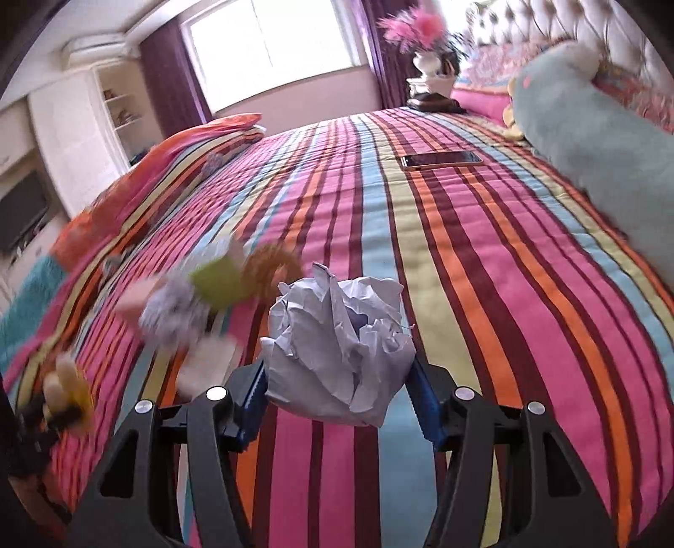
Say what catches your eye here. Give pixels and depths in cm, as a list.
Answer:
- striped bedspread (484, 274): 20.1 cm
- smartphone (440, 160): 39.8 cm
- green-and-white carton (219, 276): 22.5 cm

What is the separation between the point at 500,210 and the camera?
262 millimetres

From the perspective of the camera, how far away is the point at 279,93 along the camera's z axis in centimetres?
201.2

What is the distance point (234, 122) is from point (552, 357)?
1.33m

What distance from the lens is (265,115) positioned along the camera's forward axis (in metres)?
2.15

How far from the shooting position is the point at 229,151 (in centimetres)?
90.6

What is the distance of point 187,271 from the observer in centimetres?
21.6

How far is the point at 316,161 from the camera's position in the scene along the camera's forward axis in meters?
0.55

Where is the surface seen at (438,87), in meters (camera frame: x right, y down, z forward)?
(0.524, -1.022, 1.036)

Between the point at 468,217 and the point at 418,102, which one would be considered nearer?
the point at 468,217

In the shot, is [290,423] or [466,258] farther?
[466,258]

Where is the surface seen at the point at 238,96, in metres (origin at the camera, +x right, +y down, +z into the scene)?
(-1.045, -1.864, 2.013)

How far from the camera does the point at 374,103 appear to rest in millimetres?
2047

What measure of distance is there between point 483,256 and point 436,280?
0.191 ft

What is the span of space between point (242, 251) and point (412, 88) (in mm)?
1853

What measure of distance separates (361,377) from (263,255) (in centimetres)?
16.6

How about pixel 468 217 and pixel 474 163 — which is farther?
pixel 474 163

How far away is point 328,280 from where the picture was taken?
0.326 feet
